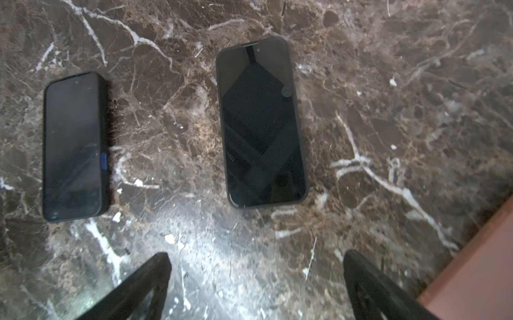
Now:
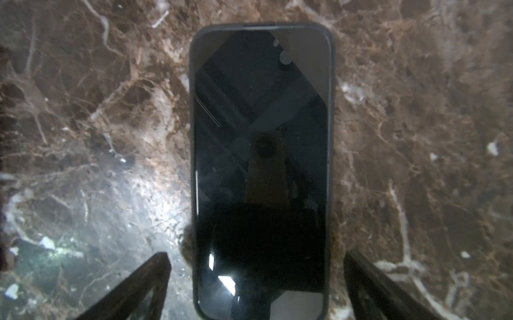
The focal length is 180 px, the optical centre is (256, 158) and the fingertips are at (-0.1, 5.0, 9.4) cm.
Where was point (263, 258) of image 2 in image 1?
[265, 163]
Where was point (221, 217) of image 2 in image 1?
[238, 144]
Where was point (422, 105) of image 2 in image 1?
[345, 67]
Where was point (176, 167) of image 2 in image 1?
[211, 125]
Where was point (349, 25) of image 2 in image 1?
[297, 36]
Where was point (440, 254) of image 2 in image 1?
[378, 149]
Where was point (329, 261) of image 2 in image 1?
[306, 165]
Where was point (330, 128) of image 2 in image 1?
[296, 89]
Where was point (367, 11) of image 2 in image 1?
[305, 28]
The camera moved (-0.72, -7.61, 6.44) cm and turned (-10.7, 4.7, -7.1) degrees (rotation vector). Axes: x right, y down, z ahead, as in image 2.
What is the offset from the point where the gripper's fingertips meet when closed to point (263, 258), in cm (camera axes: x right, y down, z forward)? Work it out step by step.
Same point in image 1: (265, 163)
Lens distortion: small
With the camera's turn undone = (265, 163) rotated by (10.7, -4.7, 7.1) degrees = (252, 129)
Shift in y = 129 - 258 = -129 px
Pixels from centre = 129 - 158 = -29 px
Depth = (focal length * move down - pixels from centre * move ahead) / shift = (180 * (-7.61) - (-29) * 6.44) / (-129) = (-1369.8 - (-186.76)) / (-129) = -1183.04 / (-129) = 9.2 cm
Right of the camera ~ 0.4 cm
Down from the camera ~ 4.8 cm
From the fingertips = (right, down, depth) - fingertips = (0.4, 4.8, 9.2) - (-0.1, 5.0, 9.4) = (0.5, -0.2, -0.2) cm
Would closing now pinch that exact spot? yes
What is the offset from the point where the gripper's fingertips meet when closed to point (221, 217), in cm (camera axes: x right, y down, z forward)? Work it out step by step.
Same point in image 1: (238, 144)
Lens distortion: small
With the camera's turn undone = (238, 144) rotated by (10.7, -4.7, 7.1) degrees = (226, 106)
Shift in y = 106 - 217 = -111 px
Pixels from centre = 106 - 158 = -52 px
Depth = (focal length * move down - pixels from centre * move ahead) / shift = (180 * (-7.61) - (-52) * 6.44) / (-111) = (-1369.8 - (-334.88)) / (-111) = -1034.92 / (-111) = 9.3 cm
Right of the camera ~ -1.8 cm
Down from the camera ~ 2.9 cm
From the fingertips = (right, down, depth) - fingertips = (-1.8, 2.9, 9.3) - (-0.1, 5.0, 9.4) = (-1.7, -2.1, -0.1) cm
Would closing now pinch that exact spot? no
